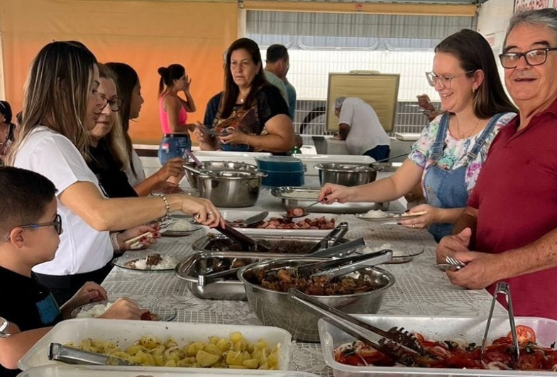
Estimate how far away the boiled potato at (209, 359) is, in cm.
103.0
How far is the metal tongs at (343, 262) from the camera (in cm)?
144.2
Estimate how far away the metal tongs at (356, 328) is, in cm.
107.3
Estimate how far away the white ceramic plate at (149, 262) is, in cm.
179.4
